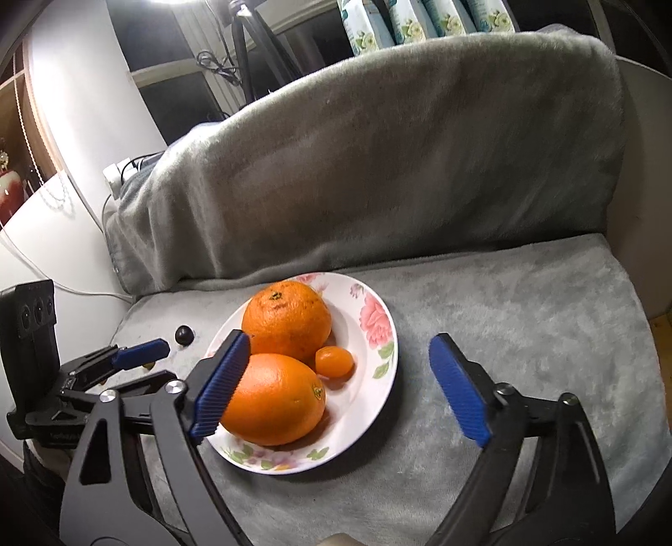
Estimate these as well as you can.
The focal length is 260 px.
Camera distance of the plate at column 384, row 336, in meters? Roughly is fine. 0.17 meters
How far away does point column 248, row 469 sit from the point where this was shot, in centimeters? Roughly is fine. 12 centimeters
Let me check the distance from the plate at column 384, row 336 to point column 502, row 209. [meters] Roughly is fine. 0.15 meters
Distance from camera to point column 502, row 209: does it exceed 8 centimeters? yes
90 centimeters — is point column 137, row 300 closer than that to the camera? yes
